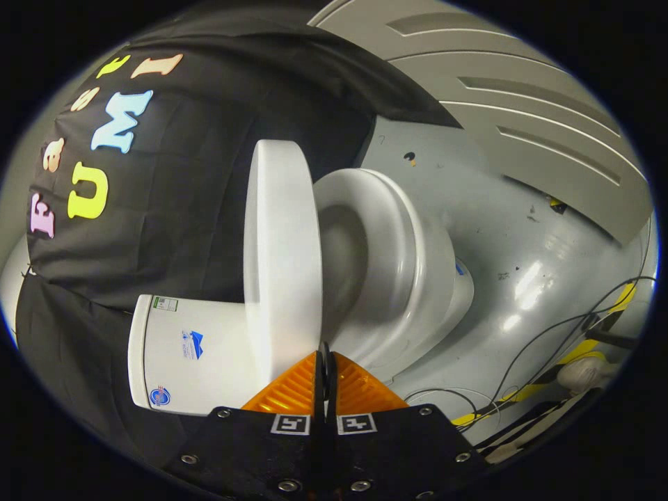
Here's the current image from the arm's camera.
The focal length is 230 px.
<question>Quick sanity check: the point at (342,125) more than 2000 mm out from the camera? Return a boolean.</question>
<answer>false</answer>
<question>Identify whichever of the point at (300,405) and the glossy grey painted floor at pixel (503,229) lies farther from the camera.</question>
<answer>glossy grey painted floor at pixel (503,229)</answer>
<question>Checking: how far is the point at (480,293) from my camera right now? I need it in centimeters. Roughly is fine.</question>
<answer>49</answer>
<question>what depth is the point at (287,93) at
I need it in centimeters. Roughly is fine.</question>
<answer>81</answer>
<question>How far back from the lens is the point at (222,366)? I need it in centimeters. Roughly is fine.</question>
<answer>38</answer>
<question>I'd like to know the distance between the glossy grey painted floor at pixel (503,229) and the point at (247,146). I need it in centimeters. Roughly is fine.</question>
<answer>103</answer>
